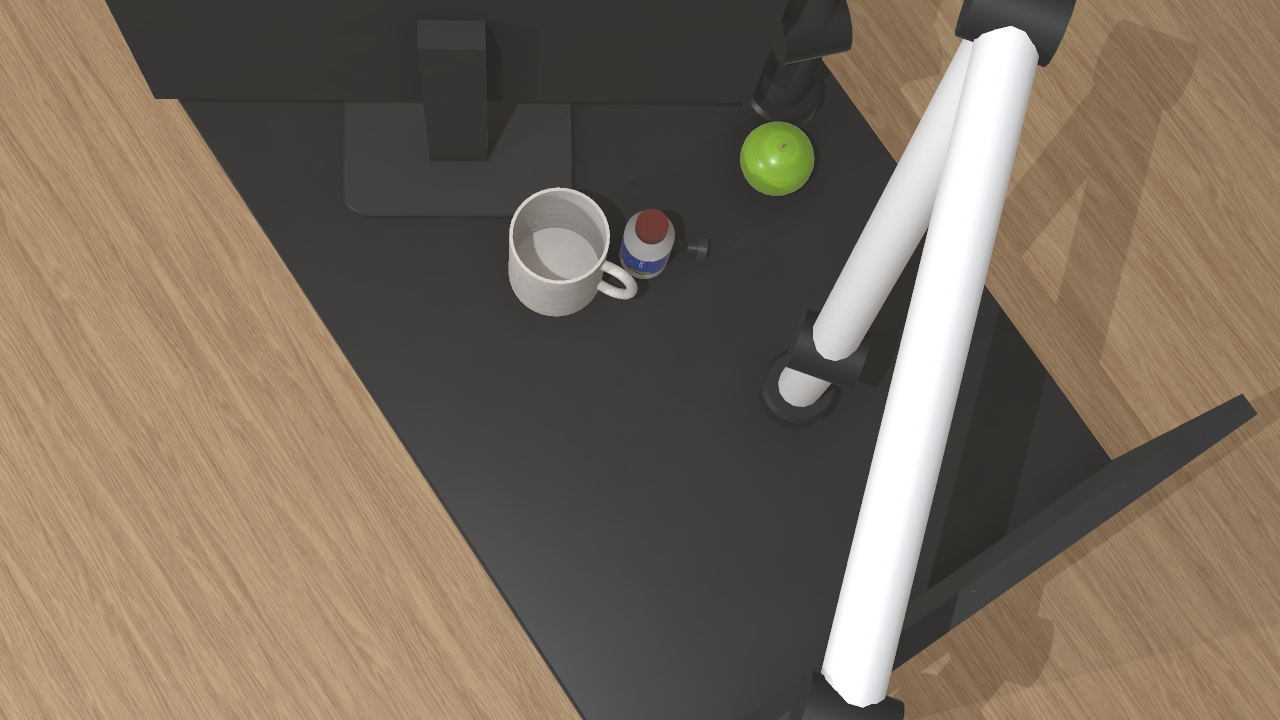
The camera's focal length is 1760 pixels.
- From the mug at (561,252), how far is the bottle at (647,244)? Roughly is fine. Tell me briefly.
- roughly 0.1 m
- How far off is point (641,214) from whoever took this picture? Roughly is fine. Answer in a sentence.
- It's 1.6 m away.
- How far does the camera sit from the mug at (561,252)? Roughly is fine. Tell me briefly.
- Somewhere near 1.7 m.
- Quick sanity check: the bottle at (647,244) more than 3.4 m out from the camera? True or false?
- False.
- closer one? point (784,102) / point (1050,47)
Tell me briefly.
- point (1050,47)
